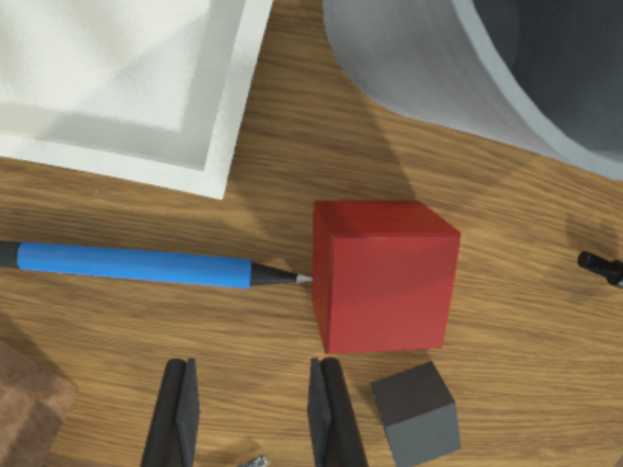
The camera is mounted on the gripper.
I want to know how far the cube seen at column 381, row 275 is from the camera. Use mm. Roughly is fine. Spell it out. One hundred thirty-one millimetres.
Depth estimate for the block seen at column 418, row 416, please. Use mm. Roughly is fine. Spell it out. One hundred sixty-four millimetres.
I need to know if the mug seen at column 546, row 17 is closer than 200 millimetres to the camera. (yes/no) Yes.
